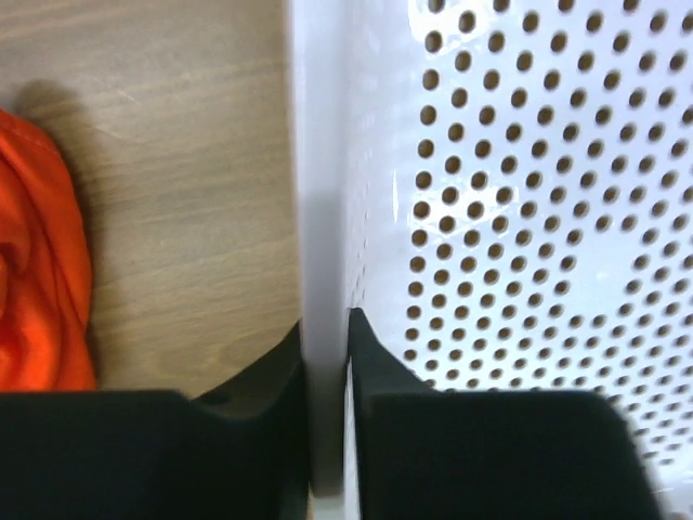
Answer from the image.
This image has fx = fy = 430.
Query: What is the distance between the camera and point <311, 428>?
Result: 10.2 cm
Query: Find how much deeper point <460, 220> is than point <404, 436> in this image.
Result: 14.4 cm
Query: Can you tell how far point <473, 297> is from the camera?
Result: 19.2 cm
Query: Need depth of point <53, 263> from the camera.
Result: 17.2 cm
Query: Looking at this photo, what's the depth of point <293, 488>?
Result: 8.7 cm
